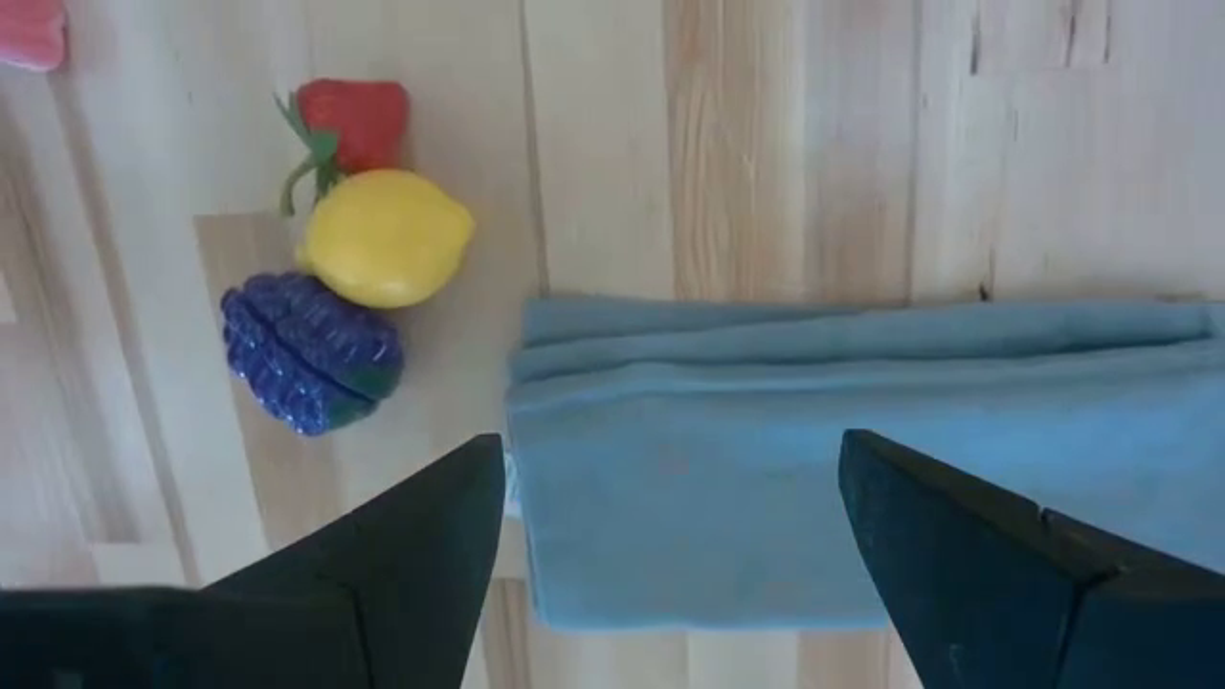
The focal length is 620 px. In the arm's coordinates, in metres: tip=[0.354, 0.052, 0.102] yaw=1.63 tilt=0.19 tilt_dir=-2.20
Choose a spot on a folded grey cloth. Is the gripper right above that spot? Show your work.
Folded grey cloth: at (709, 488)
Where the gripper would land: (691, 328)
Error right in the picture ≈ 0.008 m
Error up in the picture ≈ -0.057 m
Picture right, in the arm's axes = (cos(yaw), sin(yaw)) = (cos(1.63), sin(1.63)) = (-0.059, 0.998)
Picture up, in the arm's axes = (-sin(yaw), cos(yaw)) = (-0.998, -0.059)
Move = error right × picture right + error up × picture up = 0.008 × (-0.059, 0.998) + (-0.057) × (-0.998, -0.059) = (0.056, 0.011) m
Goal = tip + move = (0.354, 0.052) + (0.056, 0.011) = (0.410, 0.063) m
Length of the move = √(0.056² + 0.011²) = 0.057 m
Lined up (within 0.02 m)? 0.057 ≥ 0.02, so no
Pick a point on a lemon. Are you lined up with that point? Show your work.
Lemon: at (387, 236)
Where the gripper would land: (691, 328)
Error right in the picture ≈ -0.090 m
Error up in the picture ≈ 0.032 m
Picture right, in the arm's axes = (cos(yaw), sin(yaw)) = (cos(1.63), sin(1.63)) = (-0.059, 0.998)
Picture up, in the arm's axes = (-sin(yaw), cos(yaw)) = (-0.998, -0.059)
Move = error right × picture right + error up × picture up = -0.090 × (-0.059, 0.998) + 0.032 × (-0.998, -0.059) = (-0.027, -0.092) m
Goal = tip + move = (0.354, 0.052) + (-0.027, -0.092) = (0.327, -0.040) m
Length of the move = √((-0.027)² + (-0.092)²) = 0.096 m
Lined up (within 0.02 m)? 0.096 ≥ 0.02, so no
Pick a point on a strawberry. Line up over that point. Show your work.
Strawberry: at (349, 119)
Where the gripper would land: (691, 328)
Error right in the picture ≈ -0.105 m
Error up in the picture ≈ 0.066 m
Picture right, in the arm's axes = (cos(yaw), sin(yaw)) = (cos(1.63), sin(1.63)) = (-0.059, 0.998)
Picture up, in the arm's axes = (-sin(yaw), cos(yaw)) = (-0.998, -0.059)
Move = error right × picture right + error up × picture up = -0.105 × (-0.059, 0.998) + 0.066 × (-0.998, -0.059) = (-0.060, -0.109) m
Goal = tip + move = (0.354, 0.052) + (-0.060, -0.109) = (0.294, -0.057) m
Length of the move = √((-0.060)² + (-0.109)²) = 0.124 m
Lined up before the move (within 0.02 m)? 0.124 ≥ 0.02, so no
